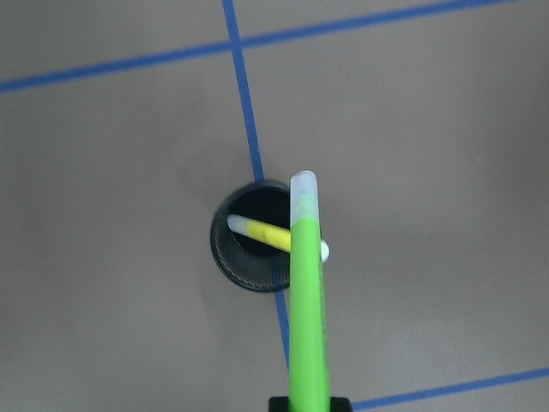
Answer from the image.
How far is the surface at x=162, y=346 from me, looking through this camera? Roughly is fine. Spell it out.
Forty-five centimetres.

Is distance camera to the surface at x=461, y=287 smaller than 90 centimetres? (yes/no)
Yes.

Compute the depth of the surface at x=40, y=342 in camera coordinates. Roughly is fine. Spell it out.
Forty-five centimetres.

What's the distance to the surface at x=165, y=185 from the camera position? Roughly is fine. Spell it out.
Forty-four centimetres.

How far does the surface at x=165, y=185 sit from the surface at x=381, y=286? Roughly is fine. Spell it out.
Twenty-seven centimetres.

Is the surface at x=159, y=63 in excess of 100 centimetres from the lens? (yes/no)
No.

